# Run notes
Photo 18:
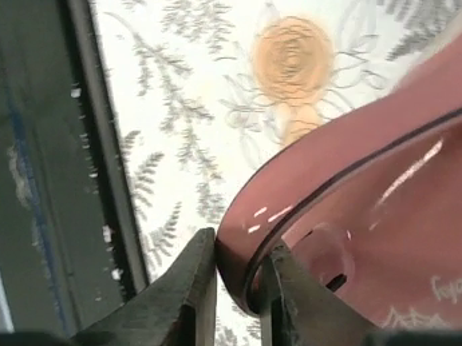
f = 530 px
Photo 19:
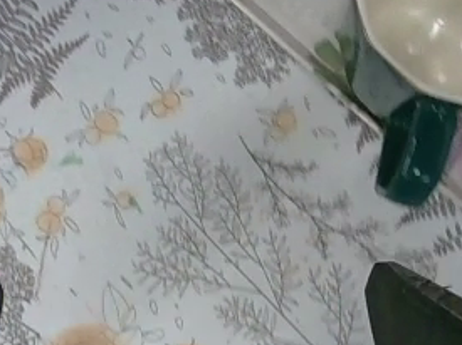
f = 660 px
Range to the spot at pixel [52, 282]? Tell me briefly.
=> Roughly 339 millimetres.
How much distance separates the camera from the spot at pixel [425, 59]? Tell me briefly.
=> Depth: 340 millimetres.
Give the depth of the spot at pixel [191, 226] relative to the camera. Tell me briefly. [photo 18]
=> It's roughly 290 millimetres from the lens.
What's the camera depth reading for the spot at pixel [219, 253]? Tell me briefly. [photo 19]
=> I'd estimate 339 millimetres.
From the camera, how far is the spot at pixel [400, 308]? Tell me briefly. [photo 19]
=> Roughly 130 millimetres.
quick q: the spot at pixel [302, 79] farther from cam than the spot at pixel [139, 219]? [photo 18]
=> No.
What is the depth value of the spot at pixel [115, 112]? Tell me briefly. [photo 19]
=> About 350 millimetres.
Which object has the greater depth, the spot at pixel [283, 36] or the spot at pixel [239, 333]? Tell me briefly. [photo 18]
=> The spot at pixel [239, 333] is further.
